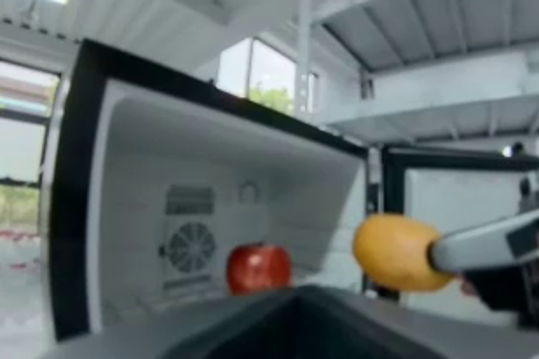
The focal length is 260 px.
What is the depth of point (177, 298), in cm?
30.4
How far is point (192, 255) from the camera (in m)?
0.384
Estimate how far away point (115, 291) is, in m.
0.283
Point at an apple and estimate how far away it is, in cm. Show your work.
Pixel: (259, 267)
Edges: (226, 272), (290, 262)
Apparent span = √((290 − 226)² + (272 − 262)²) = 65 px
Real span ≈ 7.3 cm
Depth = focal length × real span ÷ apparent span = 260 × 7.3 ÷ 65 = 29.2 cm
